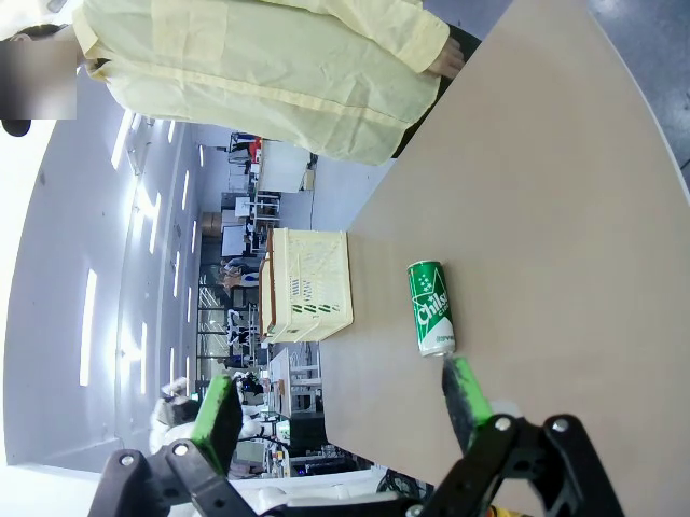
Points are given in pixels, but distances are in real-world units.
The straight-line distance between point (271, 251) and point (106, 302) is 3.36 m.
Of point (271, 251) and point (146, 351), the one farther from the camera is point (146, 351).
Going straight from point (146, 351) to point (150, 382) covers 0.44 m.
Seen from the camera, point (42, 459) lies at a depth of 1.76 m.
Point (106, 302) lies at roughly 3.42 m from the camera.
From where the picture was taken, point (45, 212) is about 2.10 m away.
From the lens, point (150, 382) is about 4.62 m away.
